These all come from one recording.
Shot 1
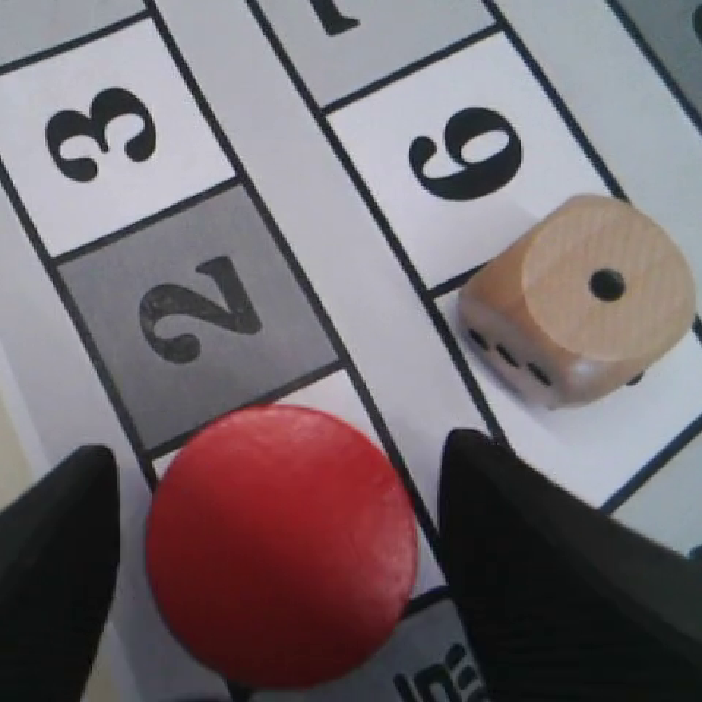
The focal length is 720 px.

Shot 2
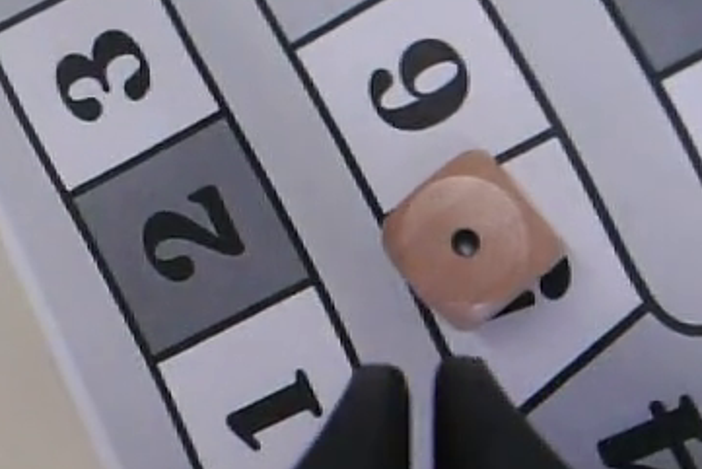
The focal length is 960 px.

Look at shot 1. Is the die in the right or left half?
right

